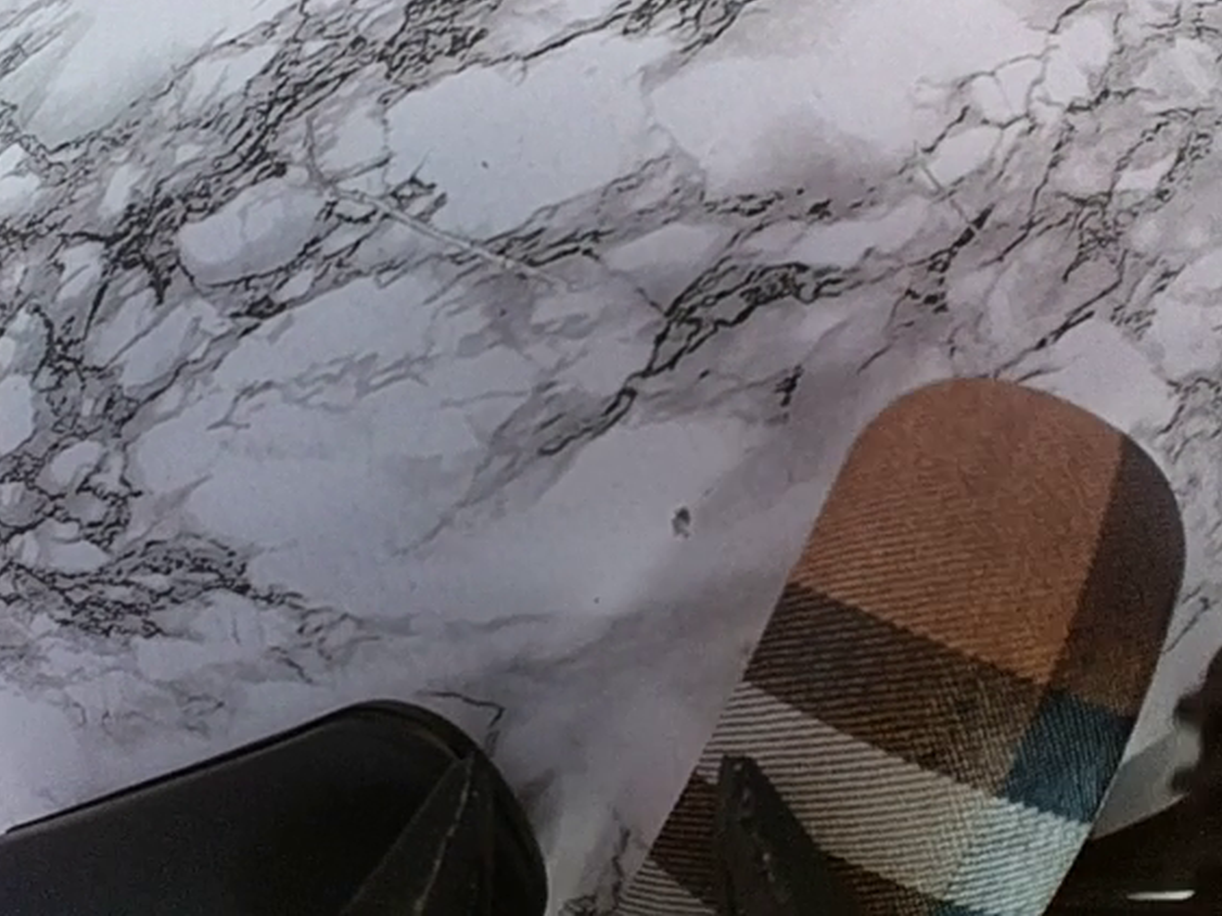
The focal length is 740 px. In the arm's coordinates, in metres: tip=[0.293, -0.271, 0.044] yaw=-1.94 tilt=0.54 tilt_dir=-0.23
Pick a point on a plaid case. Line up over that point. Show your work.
Plaid case: at (938, 697)
Spot straight below the gripper: (622, 711)
Offset right in the image ≈ 0.047 m
Offset up in the image ≈ 0.013 m
Image right, in the arm's axes = (cos(yaw), sin(yaw)) = (cos(-1.94), sin(-1.94)) = (-0.361, -0.933)
Image up, in the arm's axes = (-sin(yaw), cos(yaw)) = (0.933, -0.361)
Move = offset right × image right + offset up × image up = 0.047 × (-0.361, -0.933) + 0.013 × (0.933, -0.361) = (-0.005, -0.049) m
Target = tip + move = (0.293, -0.271) + (-0.005, -0.049) = (0.288, -0.320) m
Distance to move = √((-0.005)² + (-0.049)²) = 0.049 m
Already lined up (within 0.02 m)? 0.049 ≥ 0.02, so no
